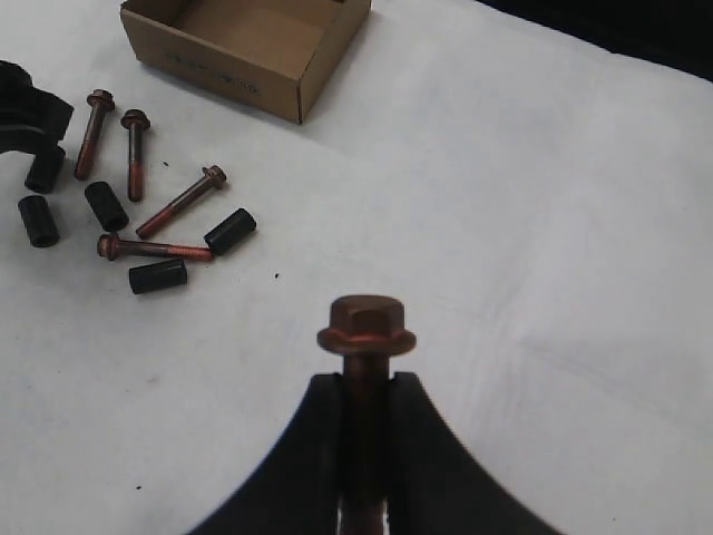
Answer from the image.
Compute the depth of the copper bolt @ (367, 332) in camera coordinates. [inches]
3.9

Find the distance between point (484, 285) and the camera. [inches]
15.3

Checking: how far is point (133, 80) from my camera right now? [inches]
17.3

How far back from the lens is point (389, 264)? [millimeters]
390

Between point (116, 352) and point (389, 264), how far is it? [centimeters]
18.9

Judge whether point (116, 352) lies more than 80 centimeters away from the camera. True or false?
false

